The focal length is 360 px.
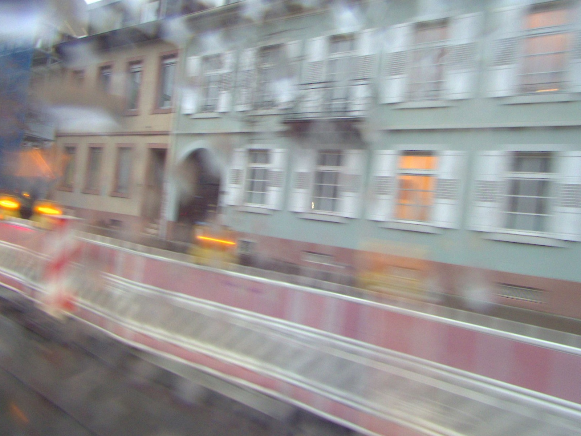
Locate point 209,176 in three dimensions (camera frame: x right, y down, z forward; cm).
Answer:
(-311, -154, 1411)

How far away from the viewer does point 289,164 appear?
11998mm

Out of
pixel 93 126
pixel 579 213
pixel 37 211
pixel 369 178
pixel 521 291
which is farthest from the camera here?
pixel 93 126

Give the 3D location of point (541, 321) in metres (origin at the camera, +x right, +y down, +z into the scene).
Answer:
(5.39, 2.12, 7.31)

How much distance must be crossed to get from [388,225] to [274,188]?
13.5ft

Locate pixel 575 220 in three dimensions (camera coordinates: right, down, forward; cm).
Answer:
(650, 5, 781)

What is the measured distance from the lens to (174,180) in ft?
48.7

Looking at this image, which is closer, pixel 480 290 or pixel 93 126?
pixel 480 290

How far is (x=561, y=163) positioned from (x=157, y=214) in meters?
14.7

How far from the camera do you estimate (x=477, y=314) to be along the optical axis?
7.29 metres

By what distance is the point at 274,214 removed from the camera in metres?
12.1

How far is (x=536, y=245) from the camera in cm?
816

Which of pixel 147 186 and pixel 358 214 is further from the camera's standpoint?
pixel 147 186

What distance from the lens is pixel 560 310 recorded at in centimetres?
782

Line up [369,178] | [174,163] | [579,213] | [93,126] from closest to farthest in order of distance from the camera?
[579,213], [369,178], [174,163], [93,126]

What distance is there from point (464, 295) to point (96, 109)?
59.4ft

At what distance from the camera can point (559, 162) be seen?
8.16 meters

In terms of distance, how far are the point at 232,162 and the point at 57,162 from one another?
11.9 metres

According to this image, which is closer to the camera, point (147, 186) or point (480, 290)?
point (480, 290)

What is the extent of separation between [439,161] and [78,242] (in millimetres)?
8396

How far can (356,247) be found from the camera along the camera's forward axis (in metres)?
10.5

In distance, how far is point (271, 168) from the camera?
12325 millimetres

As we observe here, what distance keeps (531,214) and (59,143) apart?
2129cm
